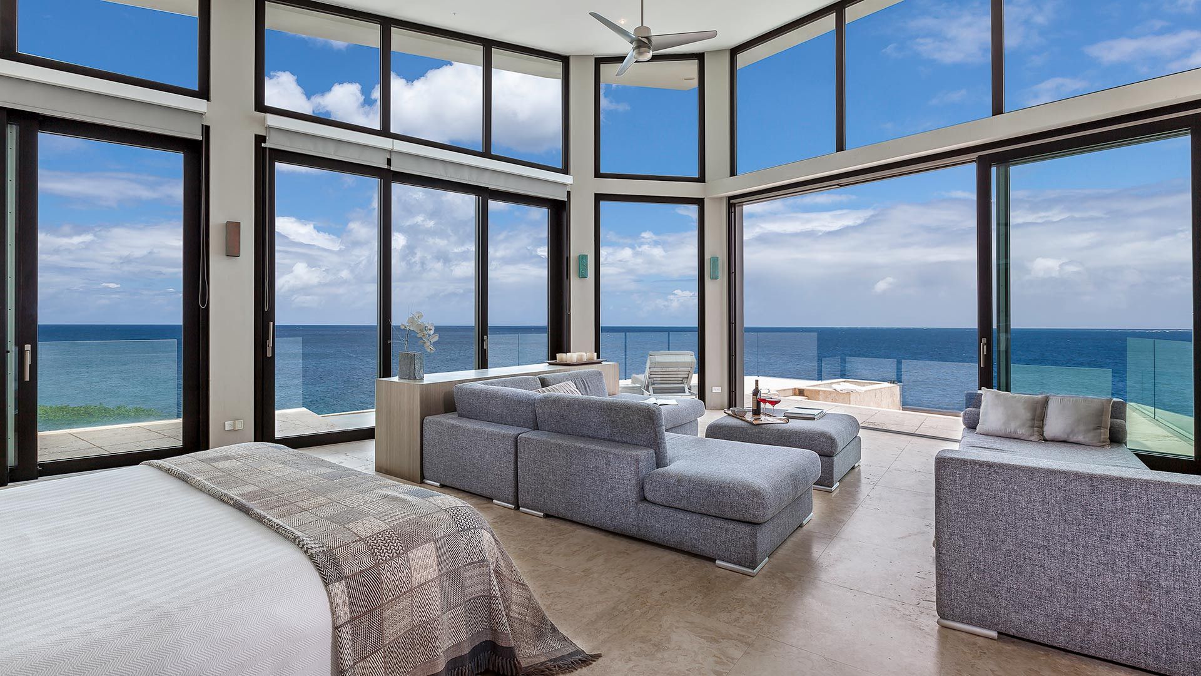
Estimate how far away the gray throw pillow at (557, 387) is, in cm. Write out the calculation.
Edges: (538, 389), (580, 391)
Real span ≈ 31.8 cm
Apparent span = √((580 − 538)² + (391 − 389)²) = 42 px
Focal length ≈ 570 px
Depth = focal length × real span ÷ apparent span = 570 × 31.8 ÷ 42 = 431.6 cm
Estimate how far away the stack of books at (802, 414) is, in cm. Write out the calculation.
Edges: (783, 412), (824, 414)
Real span ≈ 31.9 cm
Apparent span = √((824 − 783)² + (414 − 412)²) = 41 px
Depth = focal length × real span ÷ apparent span = 570 × 31.9 ÷ 41 = 443.5 cm
